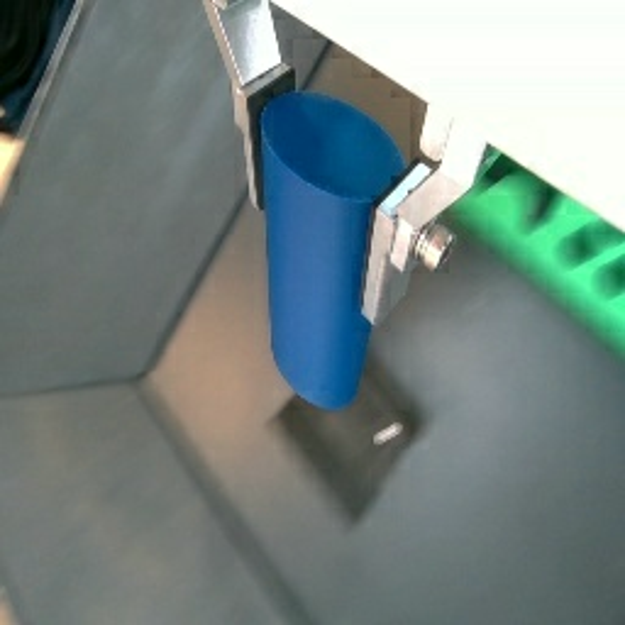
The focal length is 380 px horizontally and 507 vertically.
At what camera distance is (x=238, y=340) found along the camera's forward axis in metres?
0.468

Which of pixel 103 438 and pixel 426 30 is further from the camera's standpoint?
pixel 103 438

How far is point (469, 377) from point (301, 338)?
0.914 feet

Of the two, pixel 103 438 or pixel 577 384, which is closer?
pixel 577 384

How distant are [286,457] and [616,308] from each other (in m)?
0.330

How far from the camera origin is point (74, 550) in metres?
0.414

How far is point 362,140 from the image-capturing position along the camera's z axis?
5.12 inches

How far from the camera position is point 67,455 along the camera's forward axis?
456 mm

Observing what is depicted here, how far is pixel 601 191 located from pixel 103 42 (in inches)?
17.72

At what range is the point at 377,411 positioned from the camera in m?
0.401

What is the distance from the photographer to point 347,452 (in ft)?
1.347

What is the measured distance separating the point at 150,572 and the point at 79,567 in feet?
0.243

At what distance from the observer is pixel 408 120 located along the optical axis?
406 millimetres

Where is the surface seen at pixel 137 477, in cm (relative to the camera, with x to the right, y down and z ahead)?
(-20.3, 15.0, 46.0)

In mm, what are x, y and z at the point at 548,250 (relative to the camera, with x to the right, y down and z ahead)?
(202, -39, 315)

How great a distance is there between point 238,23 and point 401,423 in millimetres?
334

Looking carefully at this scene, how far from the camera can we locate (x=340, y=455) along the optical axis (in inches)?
16.09

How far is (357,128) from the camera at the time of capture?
0.133m

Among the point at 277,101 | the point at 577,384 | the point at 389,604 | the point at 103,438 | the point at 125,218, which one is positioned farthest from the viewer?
the point at 103,438

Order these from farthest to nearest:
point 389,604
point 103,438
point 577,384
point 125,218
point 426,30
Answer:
point 103,438, point 125,218, point 389,604, point 577,384, point 426,30

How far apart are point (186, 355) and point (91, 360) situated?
12.1cm

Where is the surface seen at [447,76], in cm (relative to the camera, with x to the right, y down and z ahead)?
(2.6, -3.2, 6.9)
